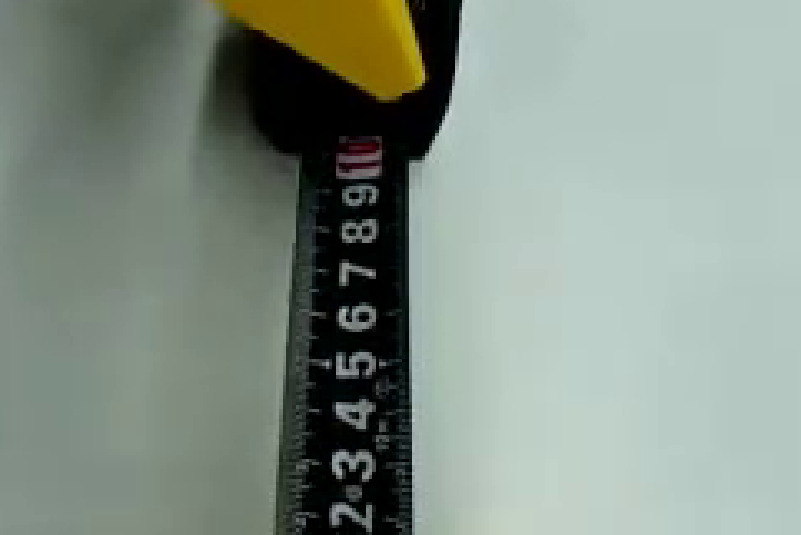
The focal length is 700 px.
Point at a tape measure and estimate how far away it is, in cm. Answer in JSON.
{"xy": [343, 500], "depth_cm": 11.6}
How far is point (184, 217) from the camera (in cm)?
16.2
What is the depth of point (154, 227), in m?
0.16
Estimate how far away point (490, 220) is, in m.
0.16
